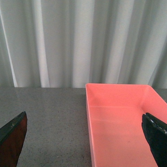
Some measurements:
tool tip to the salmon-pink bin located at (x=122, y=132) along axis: 238 mm.
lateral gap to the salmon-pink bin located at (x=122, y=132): Right by 162 mm.
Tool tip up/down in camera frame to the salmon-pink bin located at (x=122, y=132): Down.
